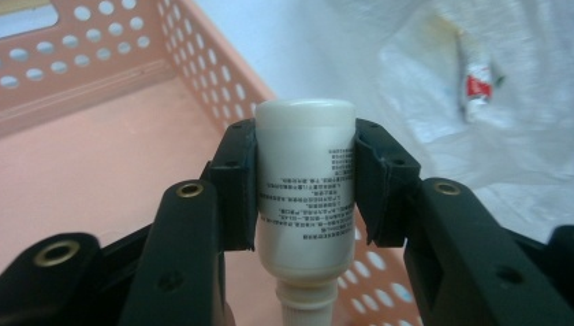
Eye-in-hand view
1. need distance the white bottle at <305, 136> to the basket at <100, 156>
Report lengths in millimetres.
180
2. Say whether the white bottle at <305, 136> sits closer to the lens than the basket at <100, 156> does.
yep
3. For pixel <174, 278> and pixel <345, 171>, which is farther from the camera?
pixel <345, 171>
4. Hey, which is nearer the camera, pixel <386, 37> or pixel <74, 147>?
pixel <74, 147>
5. camera to pixel <406, 214> distance pls
Report lengths in millimetres.
70
